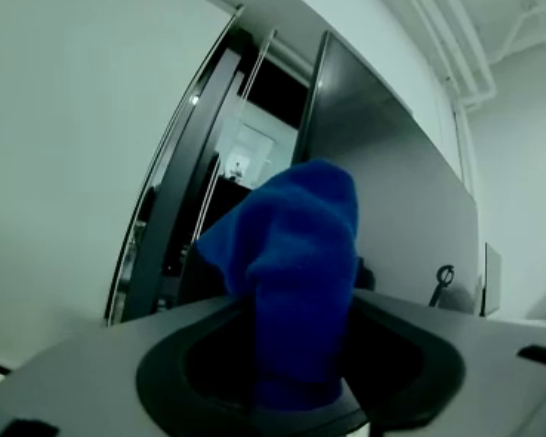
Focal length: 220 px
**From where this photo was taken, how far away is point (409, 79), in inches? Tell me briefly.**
The distance between the lens and point (409, 79) is 36.9 inches.

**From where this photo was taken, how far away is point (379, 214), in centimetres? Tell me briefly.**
The z-distance from the camera to point (379, 214) is 18.0 centimetres.

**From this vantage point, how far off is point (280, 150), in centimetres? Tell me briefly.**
The distance between the lens and point (280, 150) is 78.2 centimetres.

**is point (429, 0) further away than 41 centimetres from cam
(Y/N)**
Y

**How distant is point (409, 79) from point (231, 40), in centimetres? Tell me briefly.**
Between point (231, 40) and point (409, 79), the distance is 96.4 centimetres.

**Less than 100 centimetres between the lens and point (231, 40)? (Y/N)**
Y

